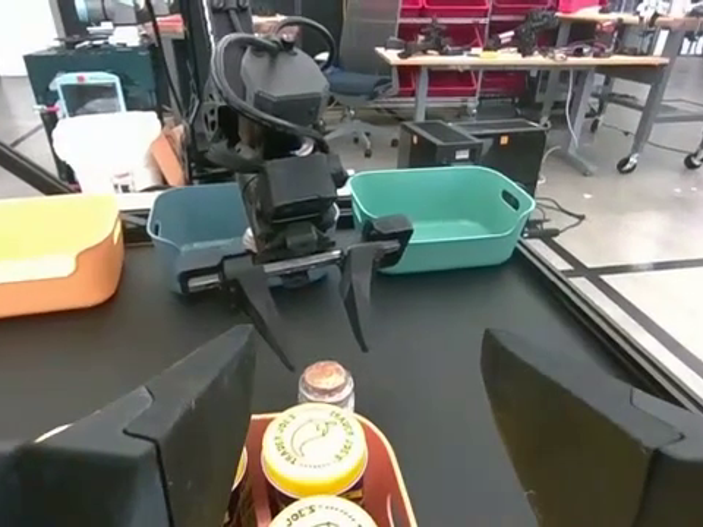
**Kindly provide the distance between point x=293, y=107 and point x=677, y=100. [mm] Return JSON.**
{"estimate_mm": 4460}

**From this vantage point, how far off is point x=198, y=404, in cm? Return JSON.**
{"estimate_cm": 6.9}

